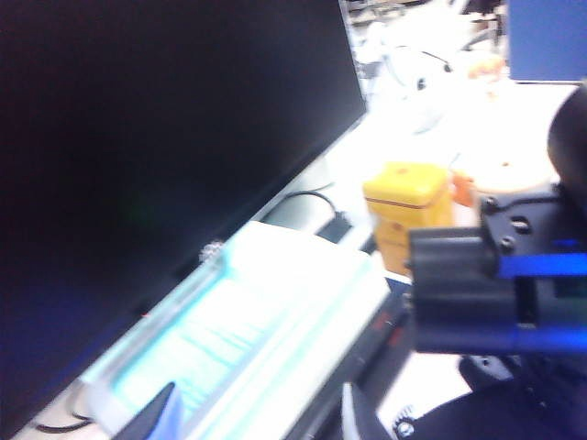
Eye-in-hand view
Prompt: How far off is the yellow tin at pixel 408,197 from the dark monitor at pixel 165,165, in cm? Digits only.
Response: 24.2

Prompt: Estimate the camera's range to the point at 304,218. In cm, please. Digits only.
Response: 65.1

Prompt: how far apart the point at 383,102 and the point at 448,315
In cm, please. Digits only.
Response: 58.7

